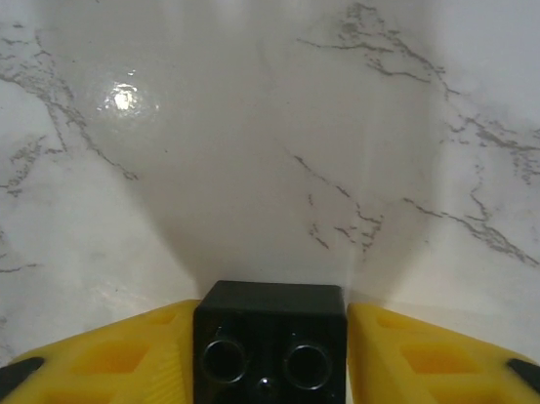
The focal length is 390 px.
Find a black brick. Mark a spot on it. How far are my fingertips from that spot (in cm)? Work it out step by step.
Where the fingertips would meet: at (276, 322), depth ~ 9.3 cm
Black brick: at (270, 332), depth ~ 8.1 cm
Forward = object depth - fingertip depth = 8.1 - 9.3 = -1.2 cm
Right of the fingertips ~ -0.1 cm
Down from the fingertips ~ -0.3 cm
Total distance = sqrt(forward**2 + right**2 + down**2) = sqrt((-1.2)**2 + (-0.1)**2 + (-0.3)**2) = 1.2 cm
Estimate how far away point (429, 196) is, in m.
0.09
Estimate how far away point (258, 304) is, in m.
0.08
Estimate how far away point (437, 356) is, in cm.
7.1
